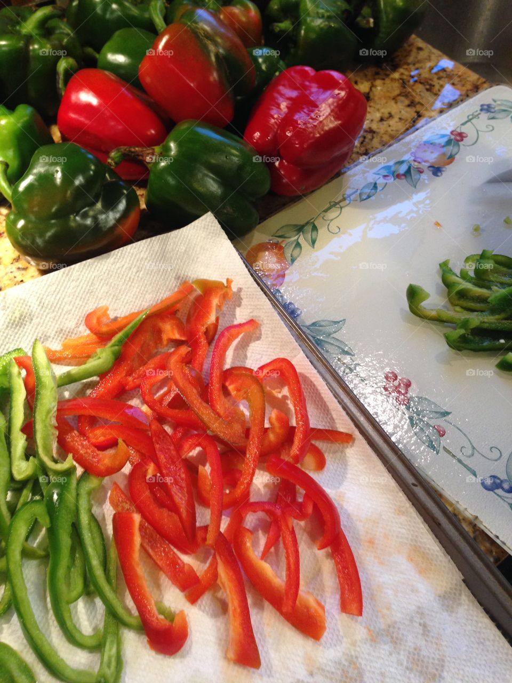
> Width of the green bell pepper @ (63,556) please. Report lengths in mm.
10
